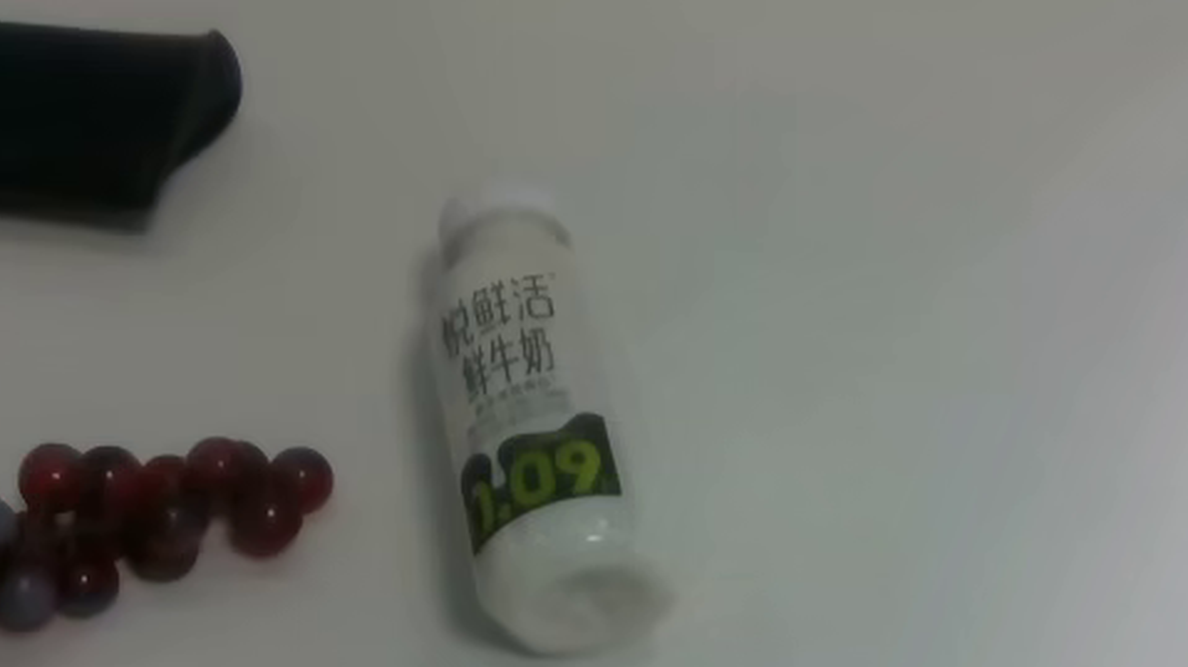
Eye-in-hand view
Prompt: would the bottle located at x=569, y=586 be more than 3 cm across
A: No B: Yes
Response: B: Yes

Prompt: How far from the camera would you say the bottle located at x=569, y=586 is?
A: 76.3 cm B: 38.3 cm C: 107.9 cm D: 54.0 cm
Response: B: 38.3 cm

